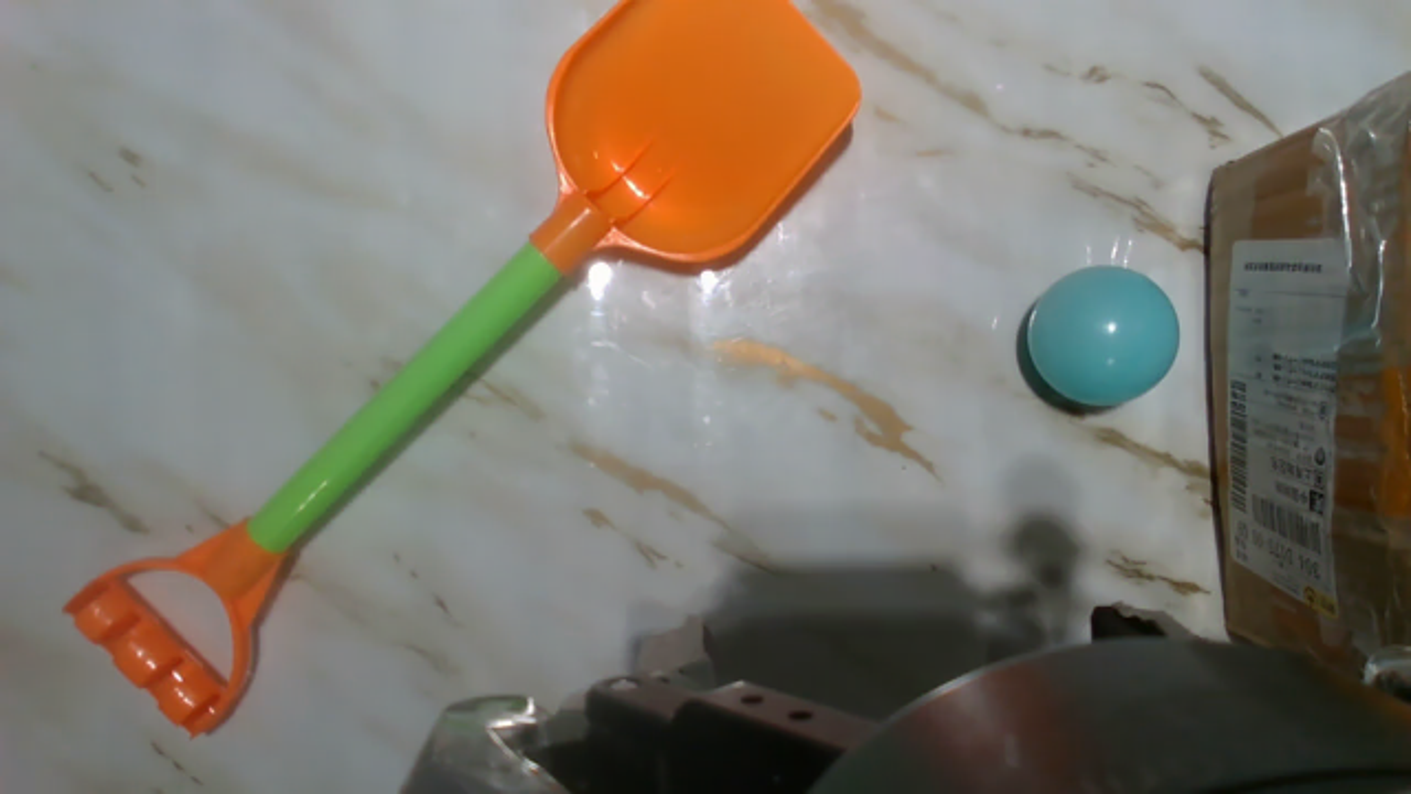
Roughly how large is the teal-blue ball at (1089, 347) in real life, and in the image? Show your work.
Actual size: about 5.4 cm
Endpoints: (1051, 387), (1153, 284)
Apparent size = sqrt((1153 - 1051)^2 + (387 - 284)^2) = 145 px
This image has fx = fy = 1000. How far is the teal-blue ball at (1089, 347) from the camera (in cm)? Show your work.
Distance from the camera = focal length * actual size / apparent size = 1000 * 5.4 / 145 = 37.2 cm
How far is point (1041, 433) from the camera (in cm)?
42.9
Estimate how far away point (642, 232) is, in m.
0.414
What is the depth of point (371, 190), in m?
0.427
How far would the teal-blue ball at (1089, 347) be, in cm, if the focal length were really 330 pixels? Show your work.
Distance from the camera = focal length * actual size / apparent size = 330 * 5.4 / 145 = 12.3 cm
